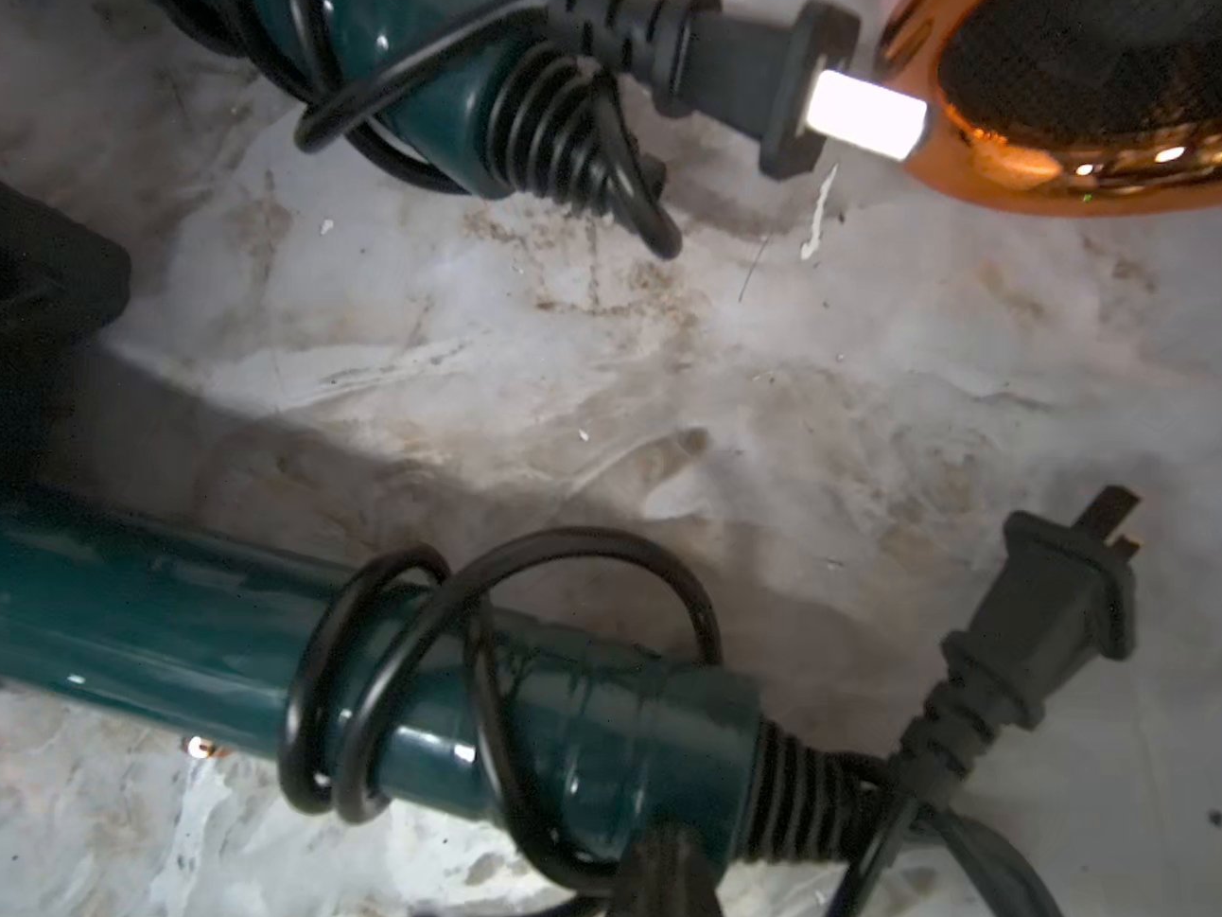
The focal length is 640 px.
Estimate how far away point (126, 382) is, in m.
0.15
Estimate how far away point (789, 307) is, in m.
0.13
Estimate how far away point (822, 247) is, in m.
0.13
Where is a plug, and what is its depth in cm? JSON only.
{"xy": [1057, 610], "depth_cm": 10.4}
